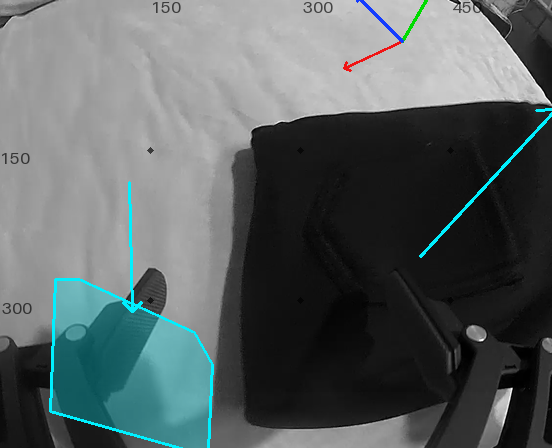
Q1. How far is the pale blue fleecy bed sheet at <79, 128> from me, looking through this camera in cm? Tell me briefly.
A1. Depth: 22.4 centimetres.

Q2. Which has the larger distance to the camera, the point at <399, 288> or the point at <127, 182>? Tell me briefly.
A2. The point at <127, 182> is farther.

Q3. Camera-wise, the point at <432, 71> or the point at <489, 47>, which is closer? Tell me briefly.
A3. The point at <432, 71> sits closer.

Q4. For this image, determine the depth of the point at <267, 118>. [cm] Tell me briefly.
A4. 28.6 centimetres.

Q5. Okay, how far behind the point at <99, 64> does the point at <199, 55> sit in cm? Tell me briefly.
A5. Looks like 4.5 centimetres.

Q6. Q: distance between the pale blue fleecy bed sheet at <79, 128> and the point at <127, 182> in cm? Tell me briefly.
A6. About 8.3 centimetres apart.

